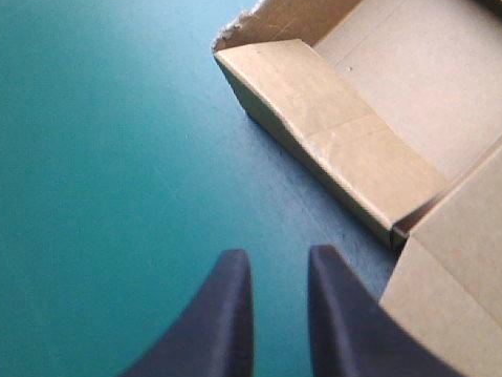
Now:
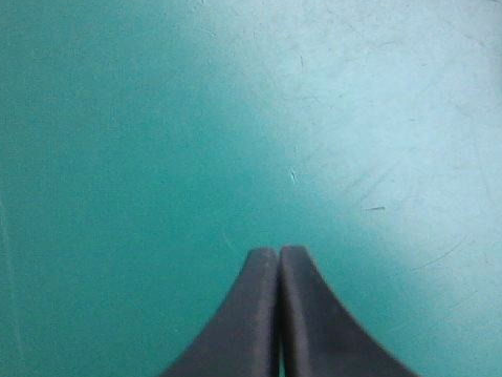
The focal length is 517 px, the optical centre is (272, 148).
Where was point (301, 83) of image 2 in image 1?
hidden
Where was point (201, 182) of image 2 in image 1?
out of view
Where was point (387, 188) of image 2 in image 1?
out of view
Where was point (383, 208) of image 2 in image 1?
out of view
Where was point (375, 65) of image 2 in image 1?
hidden
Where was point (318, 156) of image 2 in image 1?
out of view
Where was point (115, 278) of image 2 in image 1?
out of view
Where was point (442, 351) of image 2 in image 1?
out of view
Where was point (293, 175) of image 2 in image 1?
out of view
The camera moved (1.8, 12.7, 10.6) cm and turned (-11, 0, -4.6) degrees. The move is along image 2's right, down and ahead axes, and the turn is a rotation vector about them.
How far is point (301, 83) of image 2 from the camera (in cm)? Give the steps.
In image 1: hidden, so can't triangulate
Depth ≈ 30.7 cm
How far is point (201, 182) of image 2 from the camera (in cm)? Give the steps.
In image 1: out of view, so can't triangulate
Depth ≈ 30.9 cm
